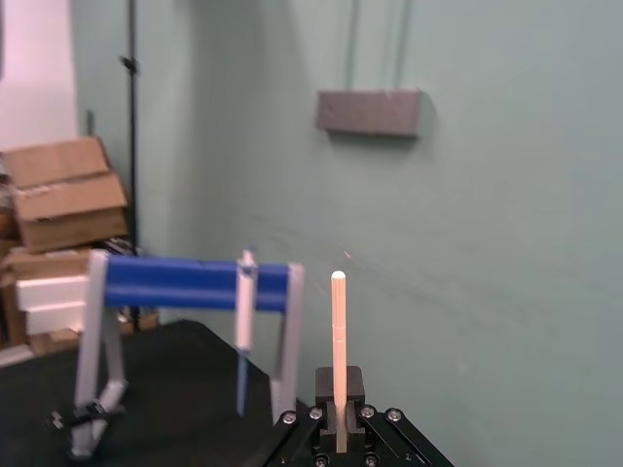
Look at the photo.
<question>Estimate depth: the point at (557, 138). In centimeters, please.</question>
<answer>61.0 cm</answer>
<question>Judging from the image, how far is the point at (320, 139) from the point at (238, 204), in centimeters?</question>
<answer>39.8 cm</answer>
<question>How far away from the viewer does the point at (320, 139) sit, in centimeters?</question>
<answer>95.7 cm</answer>
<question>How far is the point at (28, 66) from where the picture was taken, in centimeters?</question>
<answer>212.7 cm</answer>
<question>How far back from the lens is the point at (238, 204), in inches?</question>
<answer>48.3 in</answer>
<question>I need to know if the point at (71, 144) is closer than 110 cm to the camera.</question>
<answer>no</answer>
